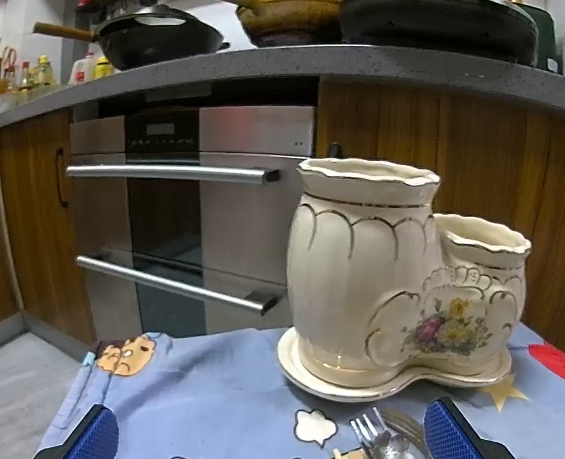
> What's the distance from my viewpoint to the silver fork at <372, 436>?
183 millimeters
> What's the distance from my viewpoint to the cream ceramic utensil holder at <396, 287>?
195 millimeters
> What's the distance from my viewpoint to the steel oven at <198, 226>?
655 millimeters
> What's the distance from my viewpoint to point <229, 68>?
530 millimeters
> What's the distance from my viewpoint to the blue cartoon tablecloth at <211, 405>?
219 millimeters
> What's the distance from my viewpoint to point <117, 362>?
255 millimeters
